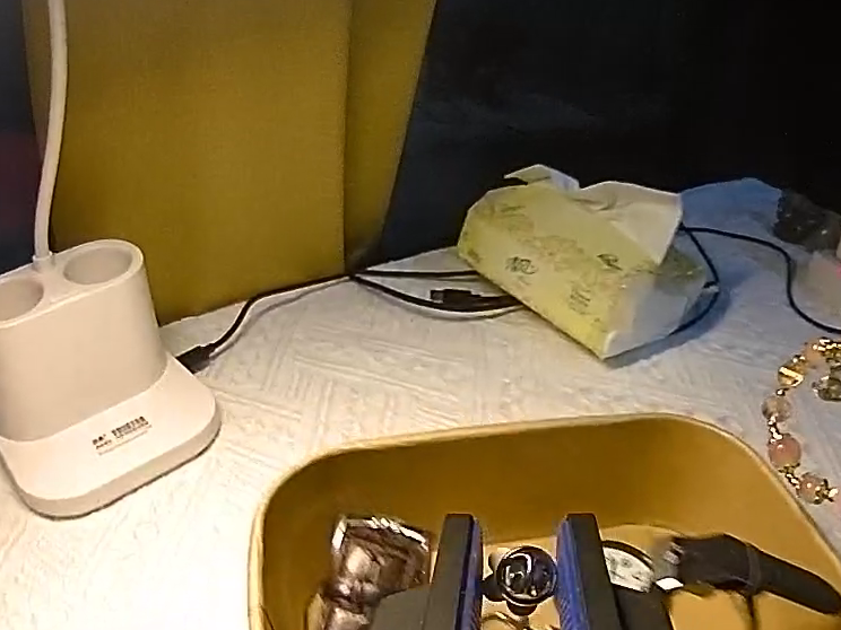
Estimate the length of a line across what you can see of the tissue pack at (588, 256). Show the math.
Real span ≈ 9.0 cm
Opposite edges: (544, 319), (638, 186)
Apparent span = √((638 - 544)² + (319 - 186)²) = 163 px
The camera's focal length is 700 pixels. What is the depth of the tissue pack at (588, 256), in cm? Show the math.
Distance = focal length · real span / apparent span = 700 · 9.0 / 163 = 38.7 cm
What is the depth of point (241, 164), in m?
0.336
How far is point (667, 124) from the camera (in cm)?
61.1
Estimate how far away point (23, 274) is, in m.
0.253
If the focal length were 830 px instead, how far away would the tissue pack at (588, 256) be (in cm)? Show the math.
Distance = focal length · real span / apparent span = 830 · 9.0 / 163 = 45.8 cm
